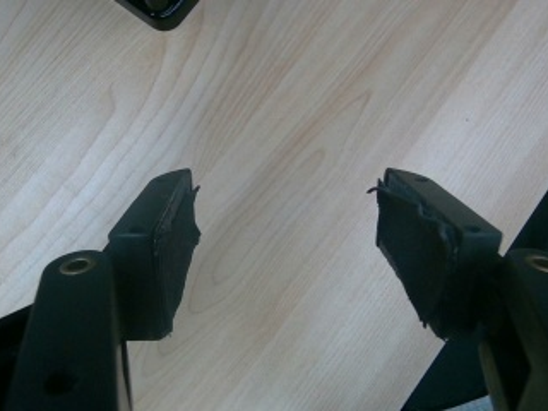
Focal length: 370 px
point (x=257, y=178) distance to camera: 0.230 m
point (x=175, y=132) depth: 0.233 m
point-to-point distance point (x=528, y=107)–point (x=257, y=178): 0.180 m
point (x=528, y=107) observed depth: 0.242 m
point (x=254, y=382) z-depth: 0.214 m
